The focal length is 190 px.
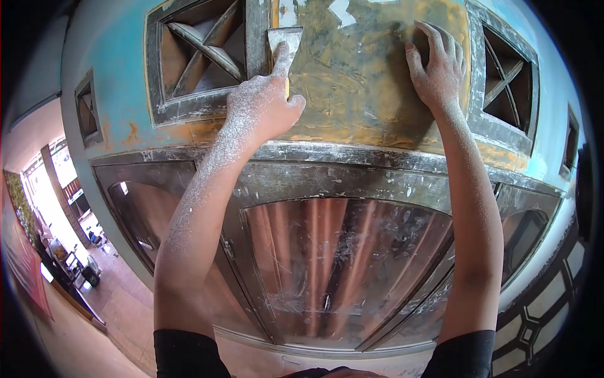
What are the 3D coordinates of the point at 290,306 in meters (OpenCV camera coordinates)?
(-0.017, 0.496, 0.736)

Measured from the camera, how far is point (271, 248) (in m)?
0.809

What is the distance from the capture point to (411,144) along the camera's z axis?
0.289 metres

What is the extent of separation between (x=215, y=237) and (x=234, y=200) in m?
0.209

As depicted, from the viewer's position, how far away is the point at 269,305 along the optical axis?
2.457ft

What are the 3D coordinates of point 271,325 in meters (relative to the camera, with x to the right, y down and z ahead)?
(-0.135, 0.763, 0.917)

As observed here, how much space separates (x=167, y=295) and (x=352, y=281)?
834 mm

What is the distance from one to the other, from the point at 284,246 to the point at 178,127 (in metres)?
0.668

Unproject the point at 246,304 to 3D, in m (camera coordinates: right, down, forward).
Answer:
(-0.224, 0.525, 0.780)

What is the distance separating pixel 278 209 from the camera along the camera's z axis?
73.9 centimetres

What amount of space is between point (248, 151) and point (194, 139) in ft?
0.707

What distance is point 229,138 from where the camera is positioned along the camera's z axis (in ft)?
0.706

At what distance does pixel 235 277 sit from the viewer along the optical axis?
64.6 cm

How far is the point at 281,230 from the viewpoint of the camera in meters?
0.800

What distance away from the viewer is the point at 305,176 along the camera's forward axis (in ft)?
1.240

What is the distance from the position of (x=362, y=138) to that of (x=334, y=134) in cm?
4.8

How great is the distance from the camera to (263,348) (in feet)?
4.530

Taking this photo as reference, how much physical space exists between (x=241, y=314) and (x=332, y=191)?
72.28 inches
